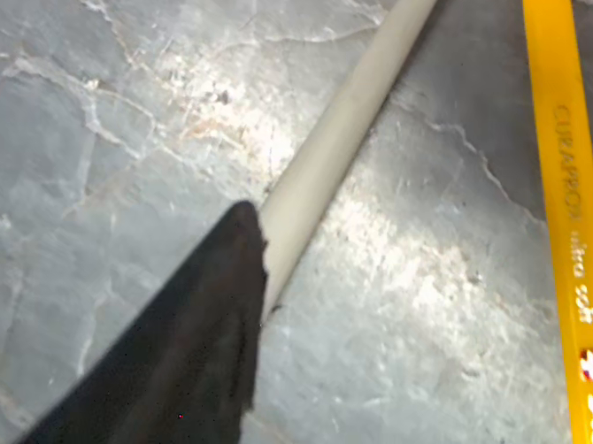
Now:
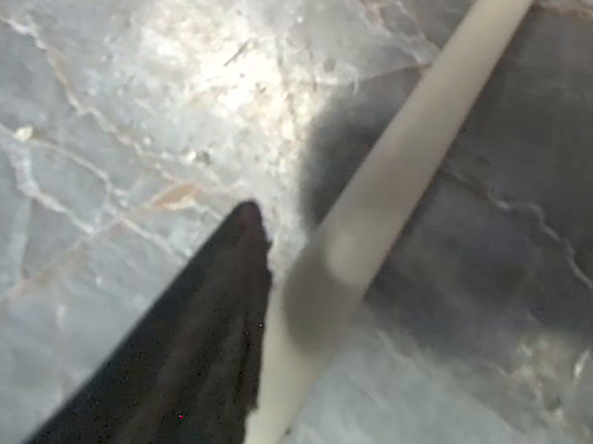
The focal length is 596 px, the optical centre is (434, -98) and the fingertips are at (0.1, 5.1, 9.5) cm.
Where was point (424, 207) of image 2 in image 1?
[375, 131]
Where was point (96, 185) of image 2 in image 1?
[144, 121]
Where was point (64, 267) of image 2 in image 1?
[117, 185]
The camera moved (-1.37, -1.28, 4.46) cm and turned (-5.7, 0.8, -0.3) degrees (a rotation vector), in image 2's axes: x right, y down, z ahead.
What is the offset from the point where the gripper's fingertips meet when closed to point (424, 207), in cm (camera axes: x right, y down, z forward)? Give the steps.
Match in image 1: (375, 131)
Lens distortion: small
Without the rotation = (375, 131) rotated by (5.7, -0.8, 0.3) degrees = (368, 65)
Shift in y = 65 − 207 = -142 px
Pixels from centre = 65 − (-98) = 163 px
Depth = (focal length × move down − pixels from centre × move ahead) ÷ shift = (596 × (-1.28) − 163 × 4.46) ÷ (-142) = (-762.88 − 726.98) ÷ (-142) = -1489.86 ÷ (-142) = 10.5 cm
Right of the camera ≈ -0.2 cm
Down from the camera ≈ 5.0 cm
Offset = (right, down, depth) − fingertips = (-0.2, 5.0, 10.5) − (0.1, 5.1, 9.5) = (-0.3, -0.1, 1.0) cm
Between the fingers? maybe
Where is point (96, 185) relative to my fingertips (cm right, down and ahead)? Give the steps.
Match in image 1: (144, 121)
Lens distortion: small
Without the rotation = (144, 121) rotated by (5.7, -0.8, 0.3) degrees = (142, 56)
Shift in y = 56 − 185 = -129 px
Pixels from centre = 56 − (-98) = 154 px
Depth = (focal length × move down − pixels from centre × move ahead) ÷ shift = (596 × (-1.28) − 154 × 4.46) ÷ (-129) = (-762.88 − 686.84) ÷ (-129) = -1449.72 ÷ (-129) = 11.2 cm
Right of the camera ≈ -6.4 cm
Down from the camera ≈ 5.0 cm
Offset = (right, down, depth) − fingertips = (-6.4, 5.0, 11.2) − (0.1, 5.1, 9.5) = (-6.5, -0.1, 1.7) cm
Between the fingers? no
